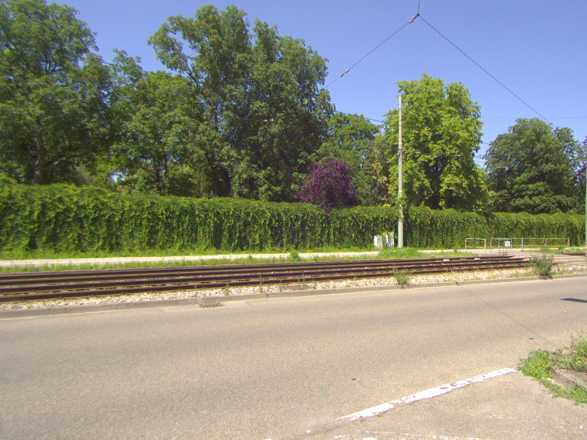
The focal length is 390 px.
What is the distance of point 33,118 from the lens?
84.3 ft

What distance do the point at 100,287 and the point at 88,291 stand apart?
25cm

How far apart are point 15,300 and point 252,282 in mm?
5136

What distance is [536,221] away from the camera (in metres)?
34.7

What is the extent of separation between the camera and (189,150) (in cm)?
3089

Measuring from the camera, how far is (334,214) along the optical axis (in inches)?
970

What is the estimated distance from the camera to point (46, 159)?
2863cm

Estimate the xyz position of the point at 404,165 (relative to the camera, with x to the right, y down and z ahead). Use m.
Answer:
(8.90, -4.18, 30.31)

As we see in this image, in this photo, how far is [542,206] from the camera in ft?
134

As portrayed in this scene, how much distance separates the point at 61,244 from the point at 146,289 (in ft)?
35.5

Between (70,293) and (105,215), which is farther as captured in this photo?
(105,215)

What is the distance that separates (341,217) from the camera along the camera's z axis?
81.3 feet

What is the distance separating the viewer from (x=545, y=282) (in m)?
10.7

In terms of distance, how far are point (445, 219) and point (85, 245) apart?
941 inches

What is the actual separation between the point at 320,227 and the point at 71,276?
14.9 metres

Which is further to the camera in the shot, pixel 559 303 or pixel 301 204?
pixel 301 204

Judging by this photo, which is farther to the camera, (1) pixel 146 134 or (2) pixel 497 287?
(1) pixel 146 134

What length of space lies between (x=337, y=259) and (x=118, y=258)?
9245 mm

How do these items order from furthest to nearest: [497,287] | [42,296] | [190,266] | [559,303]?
[190,266] > [497,287] > [42,296] > [559,303]

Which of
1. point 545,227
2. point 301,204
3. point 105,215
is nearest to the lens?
point 105,215

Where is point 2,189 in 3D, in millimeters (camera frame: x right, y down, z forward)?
(-12121, -1215, 17270)

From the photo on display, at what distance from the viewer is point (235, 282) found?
35.0ft

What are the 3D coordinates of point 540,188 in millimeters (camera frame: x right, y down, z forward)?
(27388, -3395, 40696)
